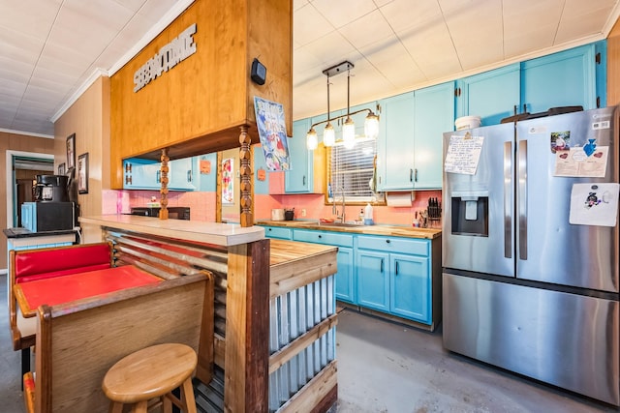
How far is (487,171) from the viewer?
205 cm

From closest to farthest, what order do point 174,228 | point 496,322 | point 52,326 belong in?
1. point 52,326
2. point 174,228
3. point 496,322

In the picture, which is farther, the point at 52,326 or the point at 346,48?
the point at 346,48

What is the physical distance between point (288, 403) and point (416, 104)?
9.70 ft

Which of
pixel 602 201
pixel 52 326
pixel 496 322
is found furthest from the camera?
pixel 496 322

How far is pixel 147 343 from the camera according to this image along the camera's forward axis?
1059 mm

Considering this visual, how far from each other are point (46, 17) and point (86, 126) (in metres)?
1.29

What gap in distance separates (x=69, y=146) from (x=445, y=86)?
4.61 m

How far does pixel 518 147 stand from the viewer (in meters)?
1.92

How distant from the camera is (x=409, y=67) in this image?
103 inches

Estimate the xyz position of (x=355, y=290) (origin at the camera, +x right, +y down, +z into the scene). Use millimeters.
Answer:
(509, 952, 3021)

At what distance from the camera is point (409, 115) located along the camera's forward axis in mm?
3010

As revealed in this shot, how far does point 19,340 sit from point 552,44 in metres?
4.14

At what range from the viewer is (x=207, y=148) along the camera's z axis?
2.03 m

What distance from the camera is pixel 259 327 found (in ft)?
3.77

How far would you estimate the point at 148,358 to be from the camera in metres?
0.99

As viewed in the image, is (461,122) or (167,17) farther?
(461,122)

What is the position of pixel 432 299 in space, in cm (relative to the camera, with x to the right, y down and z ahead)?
(116, 88, 254)

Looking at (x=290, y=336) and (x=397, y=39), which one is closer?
(x=290, y=336)

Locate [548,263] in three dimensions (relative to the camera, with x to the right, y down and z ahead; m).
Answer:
(1.61, 0.39, 1.81)

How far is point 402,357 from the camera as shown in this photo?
2184 millimetres

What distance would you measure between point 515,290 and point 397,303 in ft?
3.47

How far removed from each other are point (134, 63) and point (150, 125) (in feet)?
2.41
